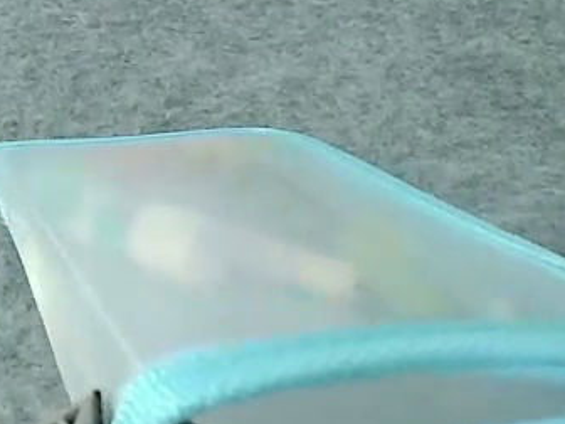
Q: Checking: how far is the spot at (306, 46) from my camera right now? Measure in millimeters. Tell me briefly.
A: The range from the camera to the spot at (306, 46) is 342 mm.
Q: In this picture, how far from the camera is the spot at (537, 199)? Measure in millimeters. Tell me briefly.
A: Measured from the camera, the spot at (537, 199) is 309 mm away.
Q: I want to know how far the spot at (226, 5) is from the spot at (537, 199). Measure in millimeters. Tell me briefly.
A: Measured point to point, the spot at (226, 5) and the spot at (537, 199) are 156 mm apart.
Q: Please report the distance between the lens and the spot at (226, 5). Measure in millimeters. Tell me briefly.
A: Seen from the camera, the spot at (226, 5) lies at a depth of 351 mm.
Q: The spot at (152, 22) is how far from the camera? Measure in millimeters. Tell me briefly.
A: The spot at (152, 22) appears at a camera distance of 340 mm.
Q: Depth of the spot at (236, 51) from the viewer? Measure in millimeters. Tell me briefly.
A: From the viewpoint of this photo, the spot at (236, 51) is 337 mm away.
